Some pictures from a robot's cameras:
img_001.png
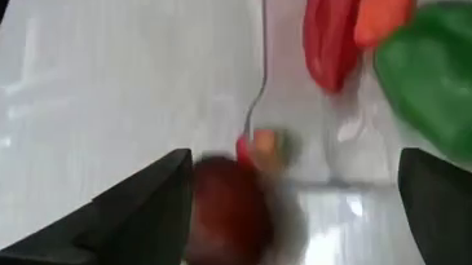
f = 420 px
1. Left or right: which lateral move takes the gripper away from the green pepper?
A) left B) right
A
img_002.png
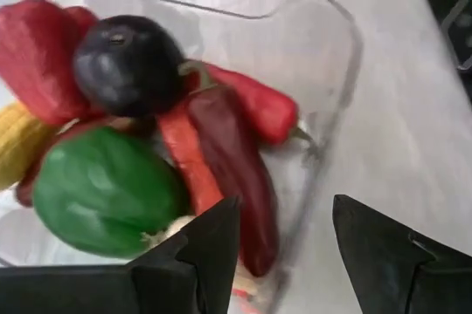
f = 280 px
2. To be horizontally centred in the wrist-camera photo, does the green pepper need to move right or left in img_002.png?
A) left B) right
B
